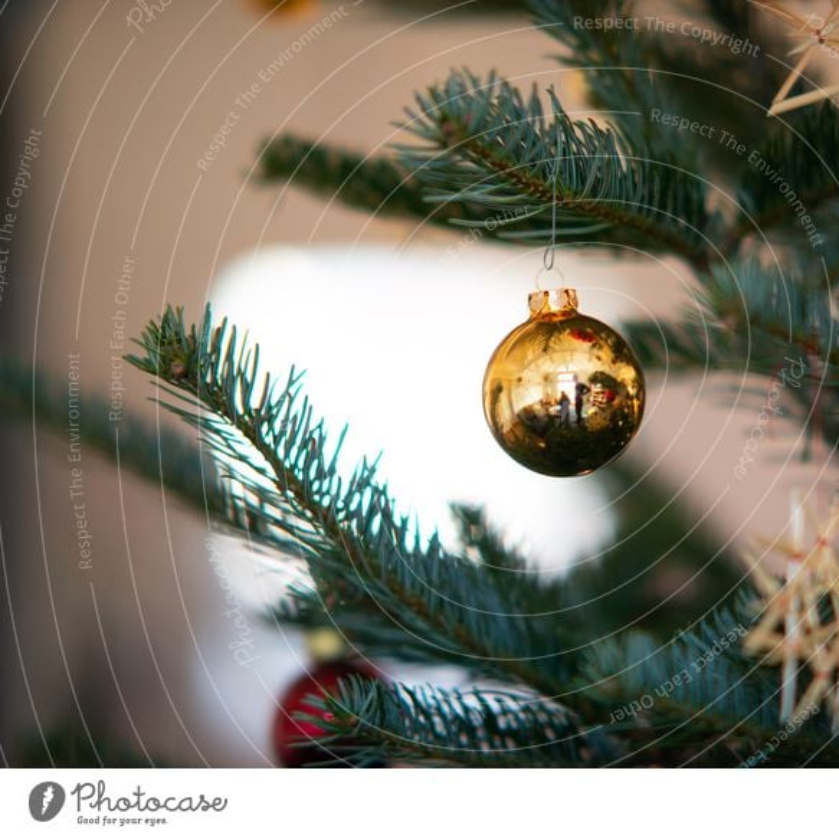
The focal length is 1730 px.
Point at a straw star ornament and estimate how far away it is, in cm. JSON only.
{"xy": [819, 618], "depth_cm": 46.1}
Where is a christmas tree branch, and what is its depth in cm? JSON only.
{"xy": [350, 513], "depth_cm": 39.4}
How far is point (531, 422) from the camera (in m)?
0.423
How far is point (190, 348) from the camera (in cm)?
36.8
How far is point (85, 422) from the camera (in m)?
0.455
